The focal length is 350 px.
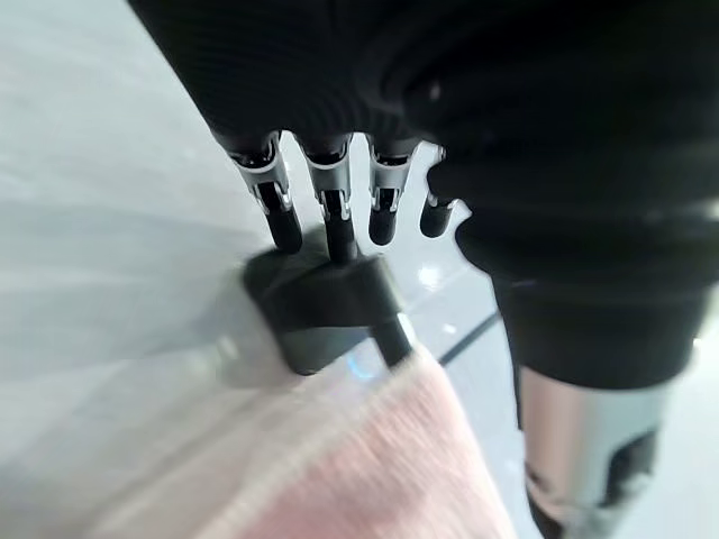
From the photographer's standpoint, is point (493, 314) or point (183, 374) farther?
point (493, 314)

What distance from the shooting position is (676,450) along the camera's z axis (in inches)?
17.14

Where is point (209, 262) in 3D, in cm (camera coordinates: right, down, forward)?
(-7.9, -1.4, 17.6)

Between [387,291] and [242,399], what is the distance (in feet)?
0.309

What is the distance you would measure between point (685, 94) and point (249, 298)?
17.8cm

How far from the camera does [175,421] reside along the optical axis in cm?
16.8

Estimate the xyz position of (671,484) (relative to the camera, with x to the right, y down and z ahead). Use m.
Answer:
(0.367, 0.236, 0.423)

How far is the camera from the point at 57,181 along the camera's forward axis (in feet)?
0.482

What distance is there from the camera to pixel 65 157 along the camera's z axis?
148 mm

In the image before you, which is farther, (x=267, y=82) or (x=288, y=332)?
(x=288, y=332)

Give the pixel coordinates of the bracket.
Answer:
(319,309)

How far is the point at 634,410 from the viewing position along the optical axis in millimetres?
72

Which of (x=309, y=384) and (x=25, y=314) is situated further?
(x=309, y=384)

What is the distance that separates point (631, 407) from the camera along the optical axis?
72mm

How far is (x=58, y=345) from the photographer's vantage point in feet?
0.482

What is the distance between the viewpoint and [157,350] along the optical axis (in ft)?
0.541

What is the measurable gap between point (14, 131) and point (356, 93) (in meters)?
0.157

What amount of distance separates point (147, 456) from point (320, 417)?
0.085 metres
